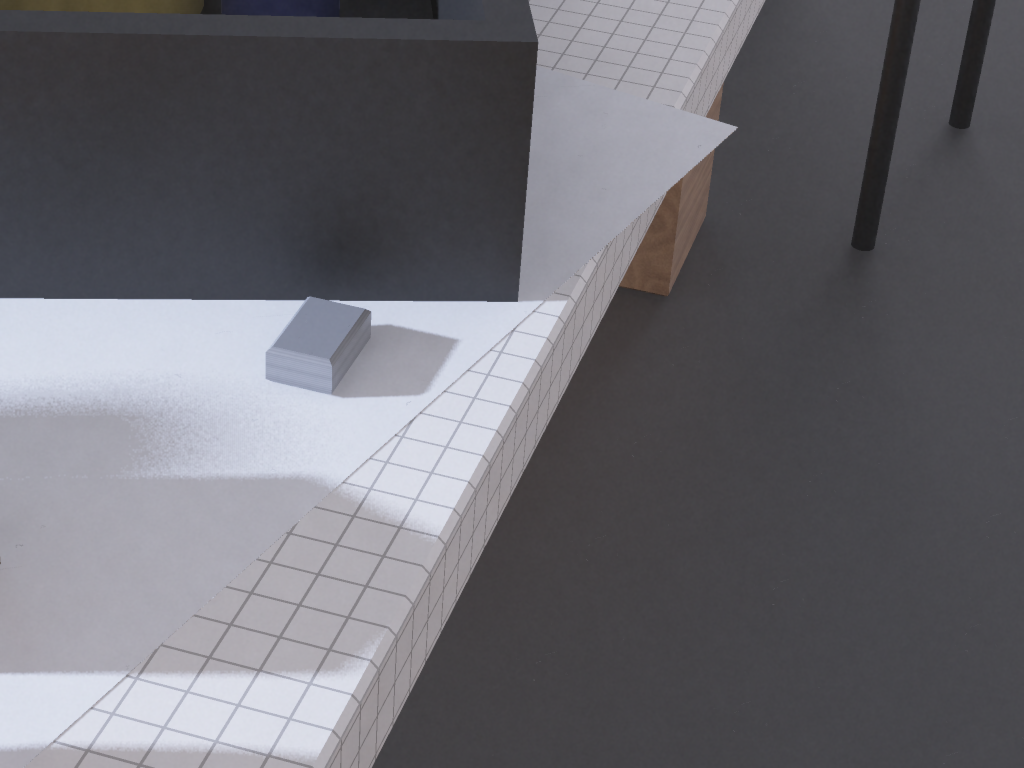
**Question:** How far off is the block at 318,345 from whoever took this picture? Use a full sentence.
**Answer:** The z-distance from the camera to the block at 318,345 is 0.515 metres.

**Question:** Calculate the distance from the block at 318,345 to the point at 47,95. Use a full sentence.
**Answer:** Between the block at 318,345 and the point at 47,95, the distance is 0.089 metres.

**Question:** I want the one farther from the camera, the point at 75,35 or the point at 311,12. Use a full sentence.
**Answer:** Of the point at 75,35 and the point at 311,12, the one with the larger depth is the point at 311,12.

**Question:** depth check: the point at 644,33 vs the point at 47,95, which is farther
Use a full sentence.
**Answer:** In this photo, of the point at 644,33 and the point at 47,95, the more distant one is the point at 644,33.

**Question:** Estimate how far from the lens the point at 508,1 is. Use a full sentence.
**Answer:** From where the picture was taken, the point at 508,1 is about 0.535 metres away.

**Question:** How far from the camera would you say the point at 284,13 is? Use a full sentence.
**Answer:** The estimated depth of the point at 284,13 from the camera is 0.667 metres.

